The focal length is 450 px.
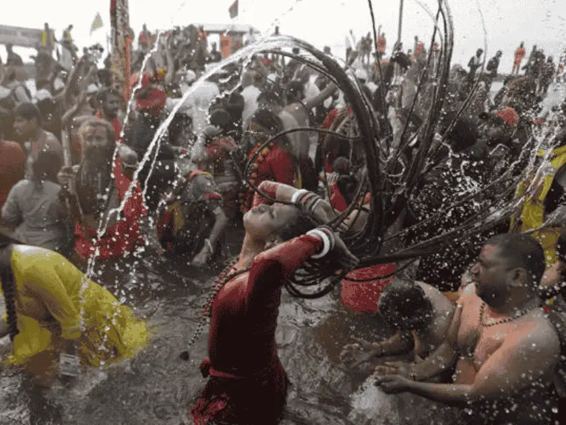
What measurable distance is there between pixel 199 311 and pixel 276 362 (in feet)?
6.98

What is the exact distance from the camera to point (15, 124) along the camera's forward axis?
561 cm

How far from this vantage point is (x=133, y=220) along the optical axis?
5001 mm

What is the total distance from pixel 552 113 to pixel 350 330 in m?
4.20

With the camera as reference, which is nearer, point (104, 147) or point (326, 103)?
point (104, 147)

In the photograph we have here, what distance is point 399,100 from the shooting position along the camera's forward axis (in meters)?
7.49

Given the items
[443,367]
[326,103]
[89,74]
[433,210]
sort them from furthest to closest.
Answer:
1. [326,103]
2. [89,74]
3. [433,210]
4. [443,367]

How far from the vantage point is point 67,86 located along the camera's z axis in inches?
287

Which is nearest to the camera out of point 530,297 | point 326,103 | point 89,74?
point 530,297

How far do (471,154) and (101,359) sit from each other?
134 inches

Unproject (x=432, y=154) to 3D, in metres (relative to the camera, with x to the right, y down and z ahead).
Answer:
(1.05, -0.40, 3.05)

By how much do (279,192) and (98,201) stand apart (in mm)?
2387

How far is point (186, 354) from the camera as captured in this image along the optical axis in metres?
3.61

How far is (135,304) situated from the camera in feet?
15.1

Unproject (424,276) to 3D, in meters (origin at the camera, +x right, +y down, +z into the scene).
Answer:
(1.33, 0.60, 4.07)

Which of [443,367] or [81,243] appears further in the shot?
[81,243]

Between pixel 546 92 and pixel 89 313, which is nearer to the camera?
pixel 89 313

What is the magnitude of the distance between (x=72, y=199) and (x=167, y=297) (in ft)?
4.39

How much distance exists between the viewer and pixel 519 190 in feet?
13.0

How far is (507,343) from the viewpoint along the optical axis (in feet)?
6.77

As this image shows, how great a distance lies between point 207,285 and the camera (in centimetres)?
493

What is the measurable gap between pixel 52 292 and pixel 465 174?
10.5 ft

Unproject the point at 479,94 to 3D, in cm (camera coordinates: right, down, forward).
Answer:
(311, -186, 681)
